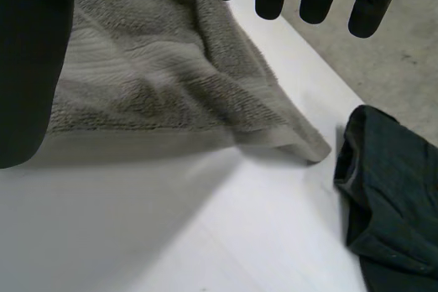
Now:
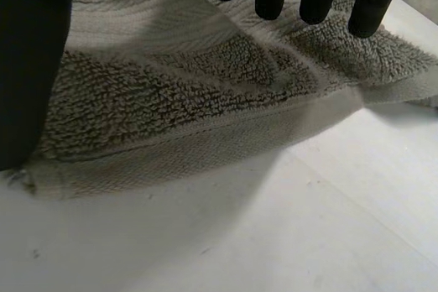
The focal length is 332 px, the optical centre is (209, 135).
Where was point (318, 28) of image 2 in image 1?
[208, 82]
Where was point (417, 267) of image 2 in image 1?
[228, 261]
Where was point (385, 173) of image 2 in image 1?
[232, 196]
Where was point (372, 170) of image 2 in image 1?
[221, 192]
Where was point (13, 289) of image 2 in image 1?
out of view
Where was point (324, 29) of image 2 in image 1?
[213, 84]
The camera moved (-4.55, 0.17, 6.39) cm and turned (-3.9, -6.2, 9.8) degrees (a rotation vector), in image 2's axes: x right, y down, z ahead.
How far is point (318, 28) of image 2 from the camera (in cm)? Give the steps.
Same point in image 1: (208, 82)
Lens distortion: small
Without the rotation = (208, 82) rotated by (3.9, 6.2, -9.8) degrees = (233, 56)
Shift in x = 233 - 318 = -85 px
Pixels from centre = 233 - 209 = 24 px
Depth = (focal length * move right - pixels from centre * move ahead) / shift = (332 * (-4.55) - 24 * 6.39) / (-85) = (-1510.6 - 153.36) / (-85) = -1663.96 / (-85) = 19.6 cm
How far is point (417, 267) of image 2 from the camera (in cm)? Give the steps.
Same point in image 1: (228, 261)
Lens distortion: small
Without the rotation = (228, 261) rotated by (3.9, 6.2, -9.8) degrees = (283, 230)
Shift in x = 283 - 417 = -134 px
Pixels from centre = 283 - 209 = 74 px
Depth = (focal length * move right - pixels from centre * move ahead) / shift = (332 * (-4.55) - 74 * 6.39) / (-134) = (-1510.6 - 472.86) / (-134) = -1983.46 / (-134) = 14.8 cm
